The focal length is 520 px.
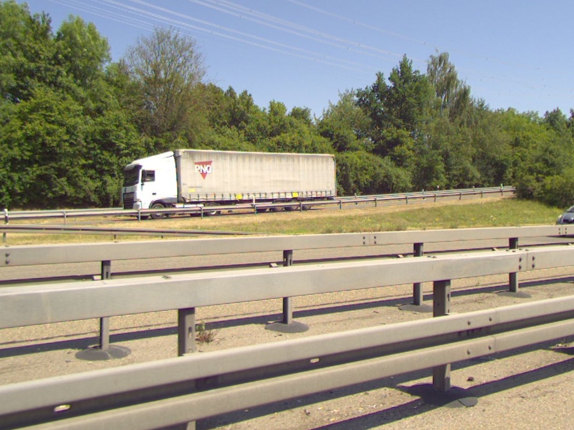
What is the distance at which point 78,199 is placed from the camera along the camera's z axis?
3708cm

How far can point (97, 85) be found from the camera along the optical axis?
37498 mm

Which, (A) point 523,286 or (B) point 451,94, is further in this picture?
(B) point 451,94

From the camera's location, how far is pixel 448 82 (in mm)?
69805

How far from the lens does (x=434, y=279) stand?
148 inches

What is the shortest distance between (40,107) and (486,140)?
185 feet

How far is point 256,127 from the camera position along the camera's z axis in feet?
158

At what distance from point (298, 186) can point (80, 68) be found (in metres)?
19.4

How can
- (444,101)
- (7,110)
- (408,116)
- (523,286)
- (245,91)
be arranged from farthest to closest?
(444,101) > (408,116) > (245,91) > (7,110) > (523,286)

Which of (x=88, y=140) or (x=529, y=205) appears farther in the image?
(x=529, y=205)

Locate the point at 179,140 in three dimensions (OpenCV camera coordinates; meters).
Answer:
(-8.82, -5.87, 41.98)

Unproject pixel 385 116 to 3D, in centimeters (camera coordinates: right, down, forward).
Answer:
(1198, -1158, 6249)

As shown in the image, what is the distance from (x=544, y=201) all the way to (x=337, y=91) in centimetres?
2860

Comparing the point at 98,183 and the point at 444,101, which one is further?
the point at 444,101

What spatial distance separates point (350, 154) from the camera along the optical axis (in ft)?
178

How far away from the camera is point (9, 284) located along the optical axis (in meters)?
8.98

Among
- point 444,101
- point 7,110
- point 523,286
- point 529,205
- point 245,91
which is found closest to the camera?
point 523,286

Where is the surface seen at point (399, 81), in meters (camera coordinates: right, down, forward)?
(13.72, -15.72, 62.35)

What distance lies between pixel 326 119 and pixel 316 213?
27.9 meters

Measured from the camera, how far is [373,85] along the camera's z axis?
63892mm

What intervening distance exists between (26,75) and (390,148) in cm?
3820

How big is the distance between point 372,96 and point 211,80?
27614 mm

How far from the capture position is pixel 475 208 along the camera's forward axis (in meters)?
40.5
